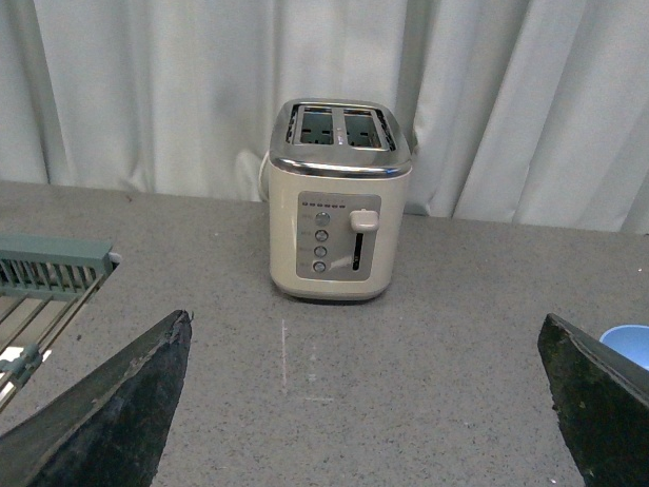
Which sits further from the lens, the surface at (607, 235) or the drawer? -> drawer not found
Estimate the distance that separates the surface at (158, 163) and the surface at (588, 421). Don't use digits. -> twenty-nine inches
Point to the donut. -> not in this picture
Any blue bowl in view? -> yes
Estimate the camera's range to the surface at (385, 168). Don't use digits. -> sixteen inches
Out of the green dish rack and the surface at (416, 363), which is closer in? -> the surface at (416, 363)
